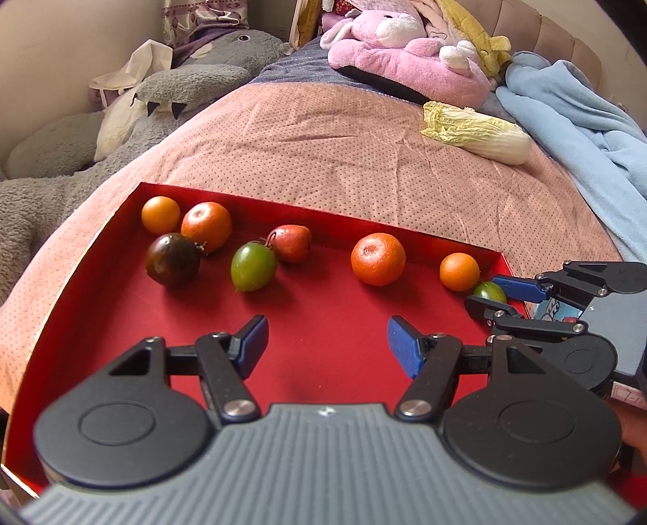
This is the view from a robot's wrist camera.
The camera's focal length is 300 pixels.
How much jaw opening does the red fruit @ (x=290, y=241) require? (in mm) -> ~32 mm
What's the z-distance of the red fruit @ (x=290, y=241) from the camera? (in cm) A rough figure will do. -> ~21 cm
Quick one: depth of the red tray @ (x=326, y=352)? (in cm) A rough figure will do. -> ~19 cm
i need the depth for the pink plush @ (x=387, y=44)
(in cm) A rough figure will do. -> ~53 cm
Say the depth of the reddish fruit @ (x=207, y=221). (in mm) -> ~203 mm
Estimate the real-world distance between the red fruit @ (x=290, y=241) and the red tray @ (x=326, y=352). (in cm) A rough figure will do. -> ~8 cm
